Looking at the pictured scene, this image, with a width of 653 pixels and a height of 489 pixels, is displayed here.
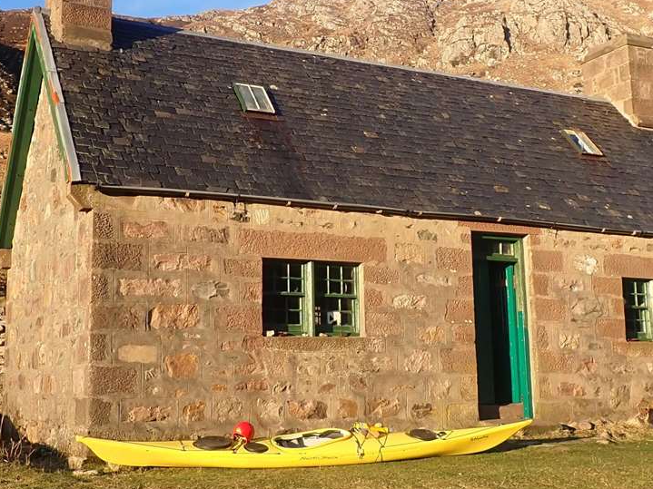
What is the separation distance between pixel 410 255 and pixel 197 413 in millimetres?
3965

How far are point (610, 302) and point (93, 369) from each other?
8.66 m

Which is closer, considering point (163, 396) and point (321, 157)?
point (163, 396)

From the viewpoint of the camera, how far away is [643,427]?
14.9 metres

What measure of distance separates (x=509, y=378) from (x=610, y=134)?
6732mm

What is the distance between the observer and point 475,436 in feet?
39.0

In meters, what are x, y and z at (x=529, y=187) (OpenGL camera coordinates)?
(3.40, 0.97, -15.61)

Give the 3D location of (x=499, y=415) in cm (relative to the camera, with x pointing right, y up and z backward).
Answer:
(270, -265, -1461)

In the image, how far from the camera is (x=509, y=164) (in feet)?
52.9

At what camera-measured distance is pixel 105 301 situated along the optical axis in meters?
11.4

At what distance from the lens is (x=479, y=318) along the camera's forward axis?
14591 millimetres

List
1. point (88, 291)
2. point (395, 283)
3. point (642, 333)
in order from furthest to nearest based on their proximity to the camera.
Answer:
point (642, 333), point (395, 283), point (88, 291)

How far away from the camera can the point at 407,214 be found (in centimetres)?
1369

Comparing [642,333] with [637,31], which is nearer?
[642,333]

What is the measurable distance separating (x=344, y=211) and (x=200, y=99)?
2.93m

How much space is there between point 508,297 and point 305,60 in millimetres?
5668

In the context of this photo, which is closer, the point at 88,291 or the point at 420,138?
the point at 88,291

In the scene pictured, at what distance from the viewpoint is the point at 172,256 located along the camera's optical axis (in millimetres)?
11957

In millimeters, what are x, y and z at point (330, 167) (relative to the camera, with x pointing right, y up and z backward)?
(53, 1153, -13785)

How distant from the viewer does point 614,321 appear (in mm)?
15455

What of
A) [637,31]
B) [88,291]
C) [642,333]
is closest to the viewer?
[88,291]

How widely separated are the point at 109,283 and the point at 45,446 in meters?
2.97

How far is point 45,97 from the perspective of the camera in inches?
567
